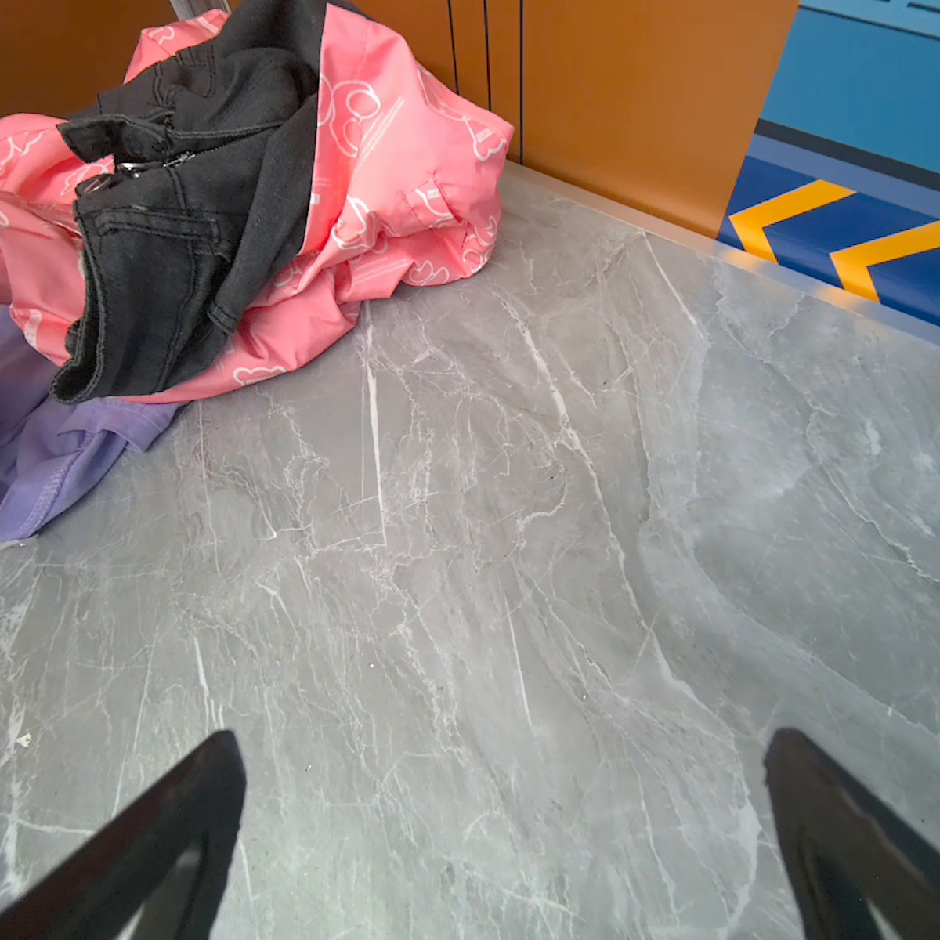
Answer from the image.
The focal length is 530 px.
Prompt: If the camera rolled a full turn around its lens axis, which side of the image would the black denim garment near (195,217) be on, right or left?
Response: Left

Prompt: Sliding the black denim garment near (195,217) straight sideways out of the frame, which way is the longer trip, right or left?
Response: Right

